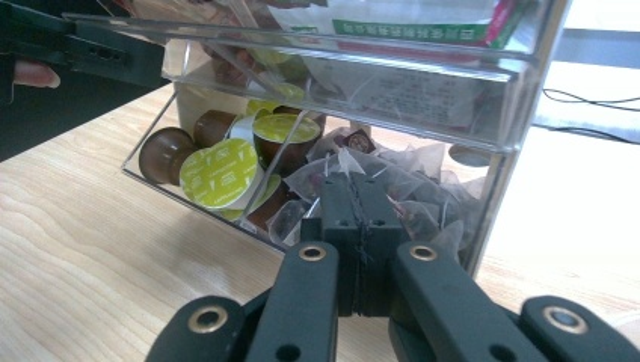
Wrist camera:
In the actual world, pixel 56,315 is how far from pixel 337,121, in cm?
26.6 cm
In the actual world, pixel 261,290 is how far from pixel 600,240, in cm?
27.4 cm
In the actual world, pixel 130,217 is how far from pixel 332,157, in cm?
23.0 cm
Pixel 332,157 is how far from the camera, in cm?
24.0 cm
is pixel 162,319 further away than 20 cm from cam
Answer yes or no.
Yes
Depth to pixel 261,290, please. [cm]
25.4 cm
